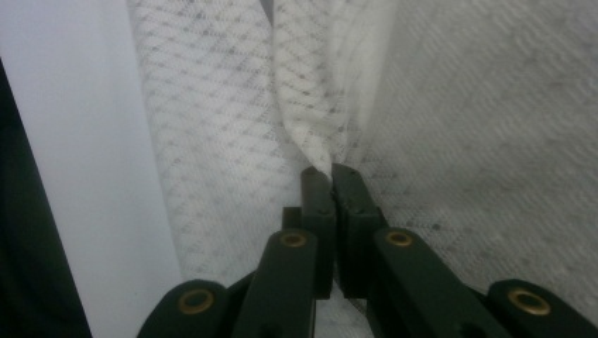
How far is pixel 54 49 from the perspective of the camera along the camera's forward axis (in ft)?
0.41

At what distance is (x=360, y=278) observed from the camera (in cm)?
7.9

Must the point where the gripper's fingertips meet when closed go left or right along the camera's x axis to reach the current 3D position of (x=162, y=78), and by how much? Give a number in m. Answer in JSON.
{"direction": "left", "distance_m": 0.063}

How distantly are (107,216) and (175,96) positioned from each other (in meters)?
0.05

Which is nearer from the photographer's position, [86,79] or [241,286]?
[241,286]

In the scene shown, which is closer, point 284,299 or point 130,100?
point 284,299

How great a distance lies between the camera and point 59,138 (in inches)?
4.72

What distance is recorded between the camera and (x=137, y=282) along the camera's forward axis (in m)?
0.12

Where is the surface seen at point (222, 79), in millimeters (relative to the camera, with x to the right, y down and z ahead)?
(-26, -30, 102)

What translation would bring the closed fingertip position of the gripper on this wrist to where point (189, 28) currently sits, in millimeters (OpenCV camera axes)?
(-53, -63, 11)

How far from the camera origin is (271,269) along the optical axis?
0.198ft

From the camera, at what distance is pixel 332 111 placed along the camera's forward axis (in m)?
0.11

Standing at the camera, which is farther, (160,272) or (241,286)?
(160,272)

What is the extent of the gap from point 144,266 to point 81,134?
0.06 m

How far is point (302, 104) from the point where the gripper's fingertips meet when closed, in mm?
30

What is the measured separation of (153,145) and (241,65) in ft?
0.17

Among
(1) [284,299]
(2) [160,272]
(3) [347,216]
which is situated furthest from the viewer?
(2) [160,272]

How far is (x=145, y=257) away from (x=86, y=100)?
0.07 meters

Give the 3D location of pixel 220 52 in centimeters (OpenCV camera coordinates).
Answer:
(-2.8, -4.1, 10.9)

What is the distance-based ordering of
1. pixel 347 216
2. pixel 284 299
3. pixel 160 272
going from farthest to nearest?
pixel 160 272 > pixel 347 216 > pixel 284 299

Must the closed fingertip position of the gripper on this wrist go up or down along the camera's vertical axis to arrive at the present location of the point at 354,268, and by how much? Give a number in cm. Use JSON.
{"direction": "down", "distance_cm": 1.9}

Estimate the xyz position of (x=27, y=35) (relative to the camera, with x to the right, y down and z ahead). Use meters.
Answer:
(-0.112, -0.055, 0.126)

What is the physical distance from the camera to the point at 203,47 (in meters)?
0.12

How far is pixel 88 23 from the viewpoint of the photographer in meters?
0.13

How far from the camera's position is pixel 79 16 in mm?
128

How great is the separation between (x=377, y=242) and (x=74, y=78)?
134 mm

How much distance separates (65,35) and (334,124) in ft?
0.39
